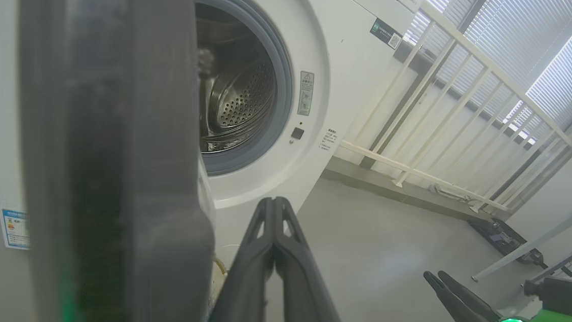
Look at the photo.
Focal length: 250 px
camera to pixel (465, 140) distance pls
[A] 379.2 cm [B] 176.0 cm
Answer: B
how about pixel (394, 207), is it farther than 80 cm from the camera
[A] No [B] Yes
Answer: B
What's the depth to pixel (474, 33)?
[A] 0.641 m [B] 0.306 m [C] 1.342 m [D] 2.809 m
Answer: C
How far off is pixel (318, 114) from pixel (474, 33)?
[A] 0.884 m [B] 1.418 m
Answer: B
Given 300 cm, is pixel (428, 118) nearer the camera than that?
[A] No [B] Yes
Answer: B
